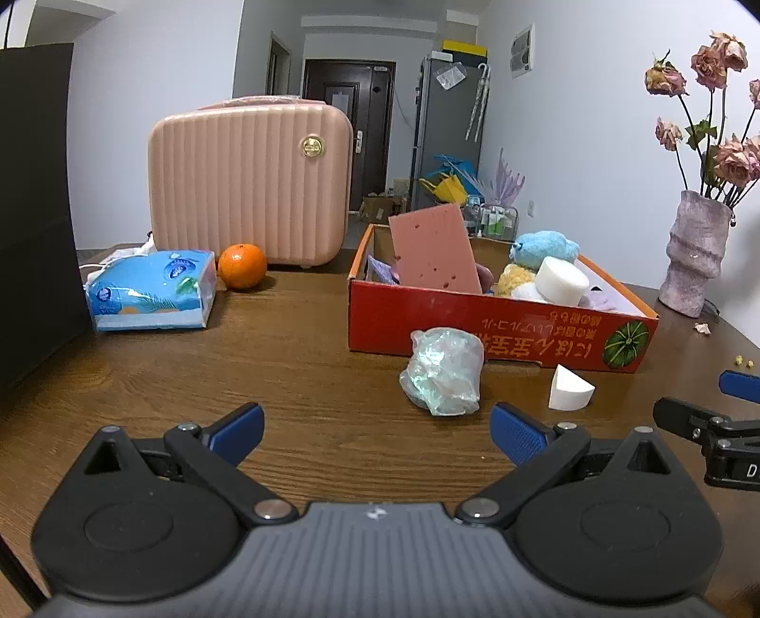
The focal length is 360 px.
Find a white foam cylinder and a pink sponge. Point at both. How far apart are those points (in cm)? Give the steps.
White foam cylinder: pixel (560, 282), depth ≈ 34.2 cm
Pink sponge: pixel (431, 243), depth ≈ 31.8 cm
Gap in the image plane ≈ 14.8 cm
Depth gap = 34.2 − 31.8 = 2.4 cm
Straight-line distance = √(gap in the image plane² + depth gap²) = √(14.8² + 2.4²) = 15.0 cm
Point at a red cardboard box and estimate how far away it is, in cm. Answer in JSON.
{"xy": [550, 335], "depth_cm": 30.6}
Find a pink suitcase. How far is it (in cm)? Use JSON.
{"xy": [260, 170], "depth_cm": 42.9}
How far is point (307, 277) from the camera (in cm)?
48.5
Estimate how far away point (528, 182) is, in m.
1.821
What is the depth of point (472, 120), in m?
2.618
